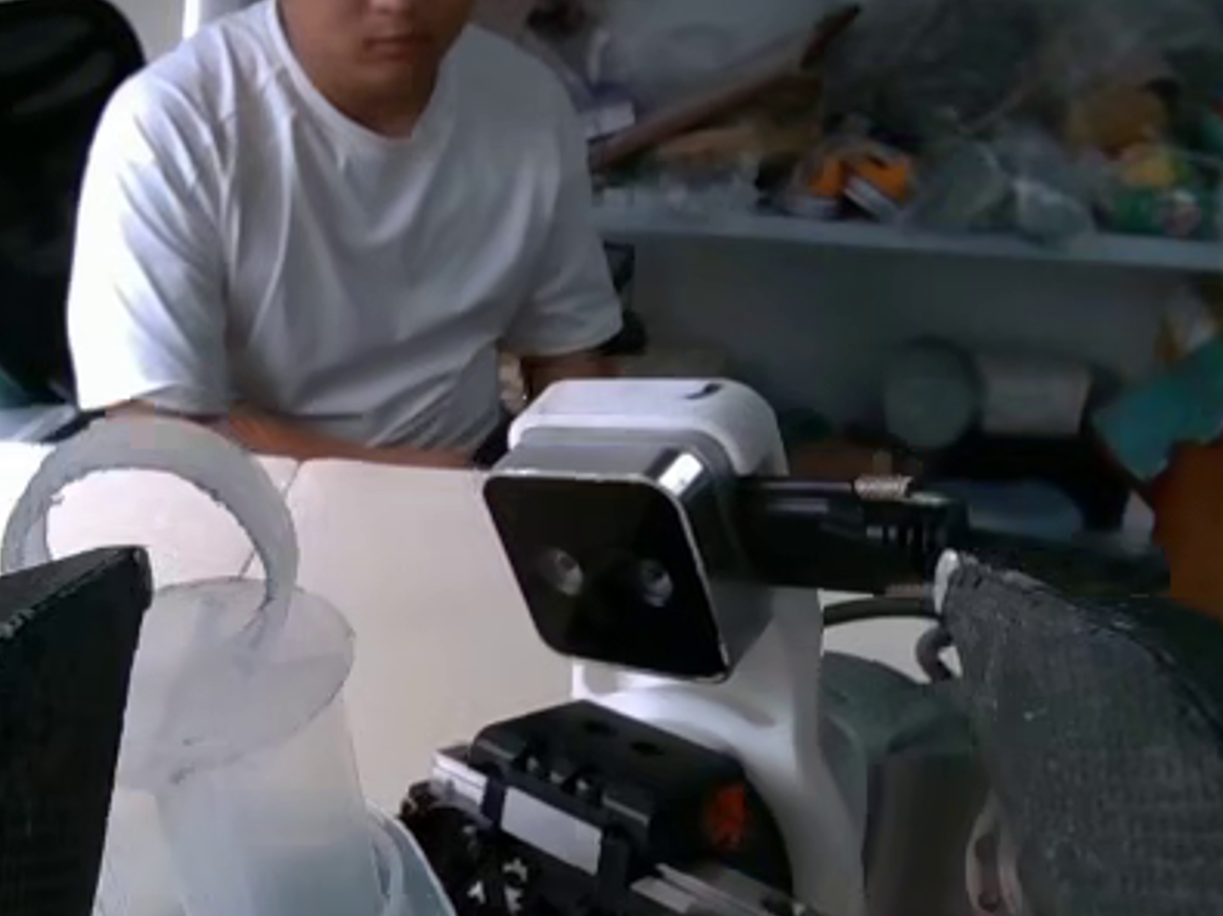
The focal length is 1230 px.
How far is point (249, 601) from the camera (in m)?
0.144
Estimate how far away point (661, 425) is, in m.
0.195
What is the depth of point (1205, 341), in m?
1.427
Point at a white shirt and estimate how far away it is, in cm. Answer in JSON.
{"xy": [292, 264], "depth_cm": 99.3}
